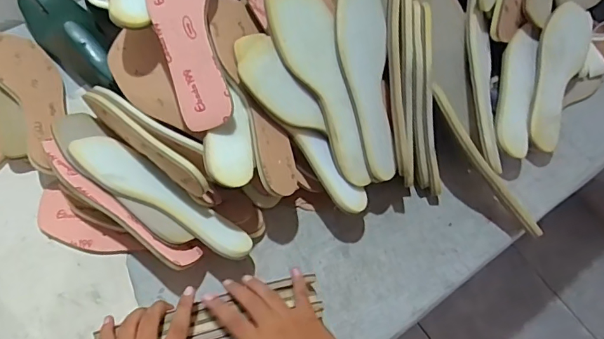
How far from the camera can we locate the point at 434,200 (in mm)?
627

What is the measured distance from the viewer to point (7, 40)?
2.020ft

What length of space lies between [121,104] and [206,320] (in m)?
0.268

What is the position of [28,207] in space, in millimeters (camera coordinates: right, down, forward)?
(-343, 47, 556)

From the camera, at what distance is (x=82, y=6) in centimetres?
66.9

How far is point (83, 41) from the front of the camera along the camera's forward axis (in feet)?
1.917

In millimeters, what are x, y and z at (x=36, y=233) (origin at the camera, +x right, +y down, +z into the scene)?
(-326, 78, 545)

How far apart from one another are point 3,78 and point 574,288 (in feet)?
4.863

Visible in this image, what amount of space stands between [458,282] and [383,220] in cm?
11.9

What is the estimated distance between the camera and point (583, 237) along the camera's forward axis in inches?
54.78

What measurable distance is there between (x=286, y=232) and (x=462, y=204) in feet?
0.810

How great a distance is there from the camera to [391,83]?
0.534 m

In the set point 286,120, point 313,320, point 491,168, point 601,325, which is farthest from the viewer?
point 601,325

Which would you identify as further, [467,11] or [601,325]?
[601,325]

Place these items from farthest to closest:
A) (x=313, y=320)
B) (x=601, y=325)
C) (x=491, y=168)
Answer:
(x=601, y=325) > (x=491, y=168) > (x=313, y=320)

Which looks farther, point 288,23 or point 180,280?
point 180,280

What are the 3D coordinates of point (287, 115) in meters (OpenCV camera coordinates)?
(-0.017, -0.061, 0.507)

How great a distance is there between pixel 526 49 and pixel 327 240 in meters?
0.394

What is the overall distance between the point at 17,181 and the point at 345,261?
432 mm

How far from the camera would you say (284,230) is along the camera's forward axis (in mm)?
588

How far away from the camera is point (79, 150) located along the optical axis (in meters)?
0.513

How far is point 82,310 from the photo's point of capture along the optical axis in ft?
1.681
